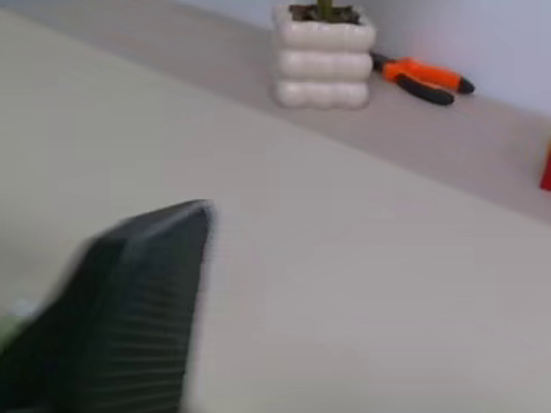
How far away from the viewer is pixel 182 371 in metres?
0.089

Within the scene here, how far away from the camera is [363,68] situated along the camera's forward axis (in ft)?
1.873

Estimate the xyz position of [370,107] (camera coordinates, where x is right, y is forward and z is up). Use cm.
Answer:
(9.0, 59.5, 9.4)

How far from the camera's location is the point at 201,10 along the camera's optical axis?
0.801 m

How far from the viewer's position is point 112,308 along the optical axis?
0.070 metres

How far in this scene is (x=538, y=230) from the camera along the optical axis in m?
0.412

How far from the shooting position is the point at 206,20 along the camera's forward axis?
2.573ft

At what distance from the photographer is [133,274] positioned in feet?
0.247

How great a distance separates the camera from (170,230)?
0.086 m

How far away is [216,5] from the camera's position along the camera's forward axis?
78.7 cm

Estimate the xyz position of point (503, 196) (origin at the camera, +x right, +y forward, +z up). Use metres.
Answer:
(0.167, 0.451, 0.007)
